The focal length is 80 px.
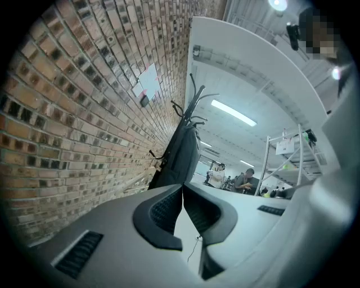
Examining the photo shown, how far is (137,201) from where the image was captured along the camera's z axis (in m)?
0.06

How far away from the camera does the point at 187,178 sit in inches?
15.40

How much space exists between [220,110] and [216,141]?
2065mm

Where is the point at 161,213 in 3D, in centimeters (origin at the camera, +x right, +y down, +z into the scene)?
(-1.8, 6.8, 6.6)

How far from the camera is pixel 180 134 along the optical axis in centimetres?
42.0

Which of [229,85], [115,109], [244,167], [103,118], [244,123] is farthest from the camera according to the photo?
[244,167]

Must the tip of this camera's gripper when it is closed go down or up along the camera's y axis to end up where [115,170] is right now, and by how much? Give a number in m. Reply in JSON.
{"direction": "down", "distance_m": 0.229}

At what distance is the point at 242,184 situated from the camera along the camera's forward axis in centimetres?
130.7

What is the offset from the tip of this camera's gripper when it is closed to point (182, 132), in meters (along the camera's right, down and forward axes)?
(0.003, -0.110, 0.314)

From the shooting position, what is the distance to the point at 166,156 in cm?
51.3

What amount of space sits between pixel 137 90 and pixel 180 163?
638mm

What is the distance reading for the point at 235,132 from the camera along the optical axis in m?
2.85

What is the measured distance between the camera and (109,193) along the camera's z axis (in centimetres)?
70.1

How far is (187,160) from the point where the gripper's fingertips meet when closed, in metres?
0.28

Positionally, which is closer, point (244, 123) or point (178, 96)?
point (178, 96)

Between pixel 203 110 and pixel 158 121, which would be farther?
pixel 203 110

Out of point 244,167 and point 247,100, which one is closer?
point 247,100

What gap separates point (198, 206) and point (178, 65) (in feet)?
4.39

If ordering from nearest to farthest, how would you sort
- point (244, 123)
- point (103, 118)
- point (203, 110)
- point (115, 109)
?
point (103, 118)
point (115, 109)
point (244, 123)
point (203, 110)

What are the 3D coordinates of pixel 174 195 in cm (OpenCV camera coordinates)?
(-0.6, 6.0, 8.7)

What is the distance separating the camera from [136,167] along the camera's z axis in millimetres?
1151

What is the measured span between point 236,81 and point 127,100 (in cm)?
188.0

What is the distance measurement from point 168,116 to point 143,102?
0.78 m

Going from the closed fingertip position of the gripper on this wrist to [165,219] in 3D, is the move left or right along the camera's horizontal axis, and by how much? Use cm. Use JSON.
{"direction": "left", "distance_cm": 2.3}

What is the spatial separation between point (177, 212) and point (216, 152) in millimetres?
4717

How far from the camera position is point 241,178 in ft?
4.62

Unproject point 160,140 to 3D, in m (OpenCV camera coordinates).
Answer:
(-0.396, -0.041, 1.627)
